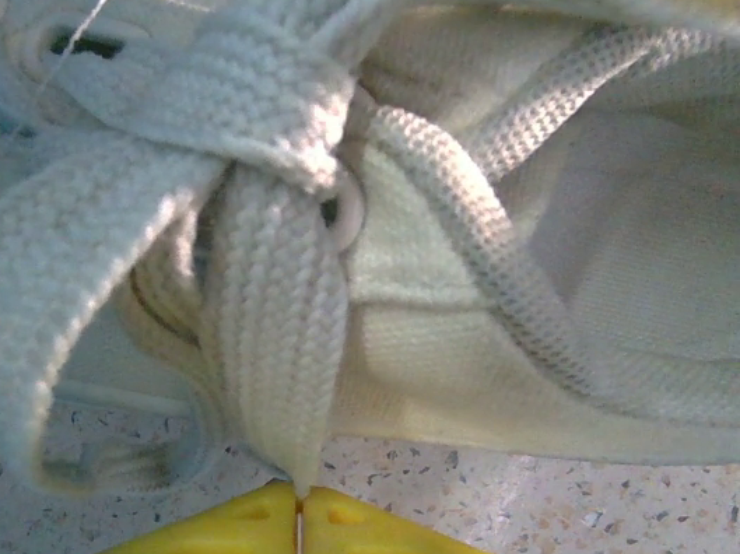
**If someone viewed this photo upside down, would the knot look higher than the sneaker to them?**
No.

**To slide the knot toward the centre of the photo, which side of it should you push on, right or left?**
Left.

